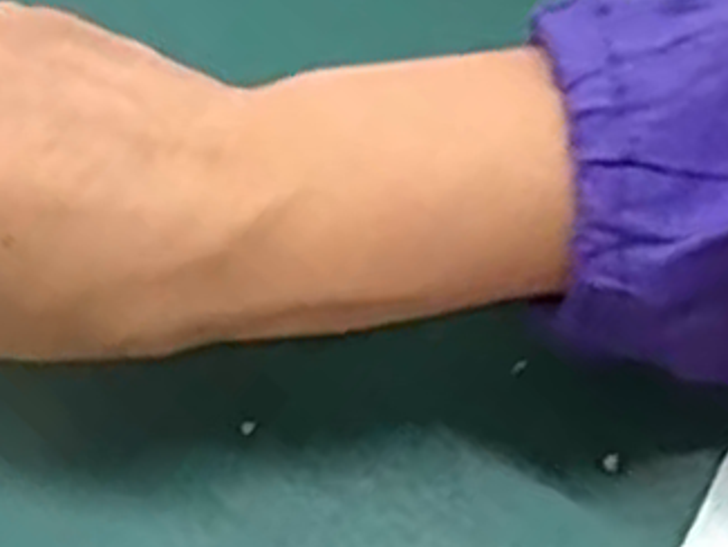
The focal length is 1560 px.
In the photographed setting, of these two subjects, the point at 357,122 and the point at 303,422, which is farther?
the point at 303,422

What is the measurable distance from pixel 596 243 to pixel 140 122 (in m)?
0.089

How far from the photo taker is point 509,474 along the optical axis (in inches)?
13.71

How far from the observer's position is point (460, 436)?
35.0cm

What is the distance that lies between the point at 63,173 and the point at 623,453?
0.465 feet

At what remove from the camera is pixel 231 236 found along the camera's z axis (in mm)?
292

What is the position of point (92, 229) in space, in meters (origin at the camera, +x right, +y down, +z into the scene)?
(-0.051, -0.008, 0.292)

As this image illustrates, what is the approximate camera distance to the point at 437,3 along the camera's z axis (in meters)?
0.400

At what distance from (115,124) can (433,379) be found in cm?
10.1

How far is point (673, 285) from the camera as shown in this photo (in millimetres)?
293

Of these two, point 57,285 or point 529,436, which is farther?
point 529,436

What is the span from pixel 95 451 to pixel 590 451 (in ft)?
0.361

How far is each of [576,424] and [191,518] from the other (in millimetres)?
89

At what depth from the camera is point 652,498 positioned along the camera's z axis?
1.144ft

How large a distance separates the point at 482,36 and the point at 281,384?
0.349ft

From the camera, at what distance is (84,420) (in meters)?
0.347

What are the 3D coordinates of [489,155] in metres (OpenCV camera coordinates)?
(0.024, -0.022, 0.299)

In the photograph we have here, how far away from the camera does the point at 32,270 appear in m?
0.292

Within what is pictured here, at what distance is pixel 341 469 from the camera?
0.346 metres

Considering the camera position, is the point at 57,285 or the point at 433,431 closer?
the point at 57,285

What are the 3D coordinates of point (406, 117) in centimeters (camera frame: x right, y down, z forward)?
(0.8, -3.0, 30.2)
